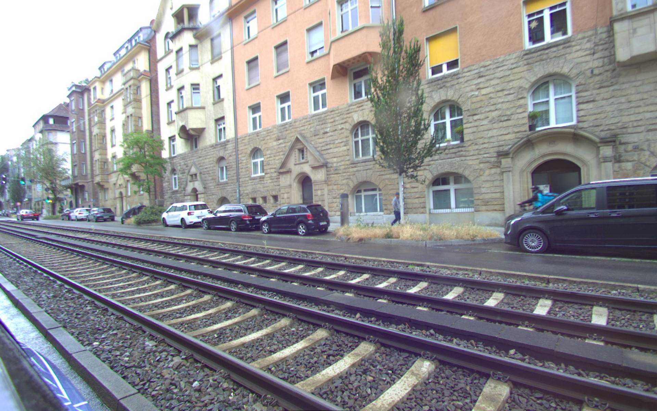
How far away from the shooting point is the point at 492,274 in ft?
47.2

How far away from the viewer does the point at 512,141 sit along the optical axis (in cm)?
1389

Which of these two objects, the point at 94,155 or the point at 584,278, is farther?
the point at 94,155

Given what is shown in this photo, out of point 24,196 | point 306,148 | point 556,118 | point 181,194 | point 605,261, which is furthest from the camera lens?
point 24,196

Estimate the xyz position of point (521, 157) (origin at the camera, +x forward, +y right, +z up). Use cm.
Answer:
(1370, 795, 183)

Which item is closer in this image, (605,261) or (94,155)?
(605,261)

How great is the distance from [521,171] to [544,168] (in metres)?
0.92

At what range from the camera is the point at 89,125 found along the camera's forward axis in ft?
164

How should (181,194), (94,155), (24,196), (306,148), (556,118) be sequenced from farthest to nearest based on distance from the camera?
1. (24,196)
2. (94,155)
3. (181,194)
4. (306,148)
5. (556,118)

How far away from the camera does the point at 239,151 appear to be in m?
26.1

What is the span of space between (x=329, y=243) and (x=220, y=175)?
1821 centimetres

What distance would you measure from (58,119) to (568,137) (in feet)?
282

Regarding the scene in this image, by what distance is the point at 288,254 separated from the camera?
32.3ft

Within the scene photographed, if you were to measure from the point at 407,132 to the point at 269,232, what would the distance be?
27.5ft

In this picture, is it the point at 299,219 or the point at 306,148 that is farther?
the point at 306,148

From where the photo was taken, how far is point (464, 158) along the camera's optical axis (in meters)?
15.2

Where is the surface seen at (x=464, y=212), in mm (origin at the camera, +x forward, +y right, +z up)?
(15560, 6454, -346)

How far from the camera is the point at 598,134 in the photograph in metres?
11.8

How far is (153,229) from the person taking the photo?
23920 millimetres

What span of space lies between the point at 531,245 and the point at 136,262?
11.0m

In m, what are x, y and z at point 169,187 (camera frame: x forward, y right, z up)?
(33.78, -15.20, 1.63)

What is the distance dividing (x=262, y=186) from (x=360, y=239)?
42.6 ft

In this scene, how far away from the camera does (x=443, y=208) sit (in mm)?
16091
